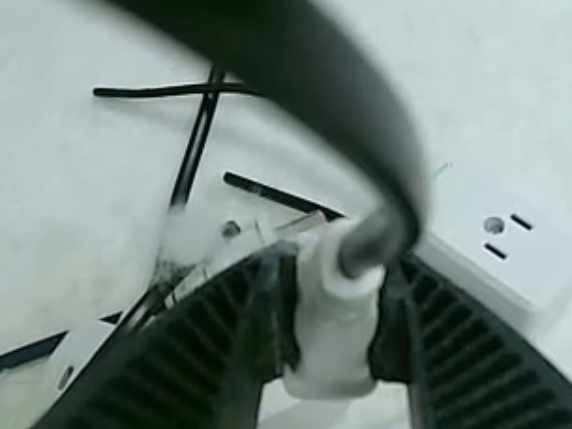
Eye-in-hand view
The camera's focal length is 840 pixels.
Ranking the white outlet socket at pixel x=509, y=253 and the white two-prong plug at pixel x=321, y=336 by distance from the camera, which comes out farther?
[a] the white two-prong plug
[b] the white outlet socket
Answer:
b
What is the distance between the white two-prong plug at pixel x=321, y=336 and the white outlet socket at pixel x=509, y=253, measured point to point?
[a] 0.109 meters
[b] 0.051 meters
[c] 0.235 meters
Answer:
a
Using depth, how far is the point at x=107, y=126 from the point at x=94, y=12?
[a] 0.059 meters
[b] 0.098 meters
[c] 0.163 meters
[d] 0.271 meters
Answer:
a
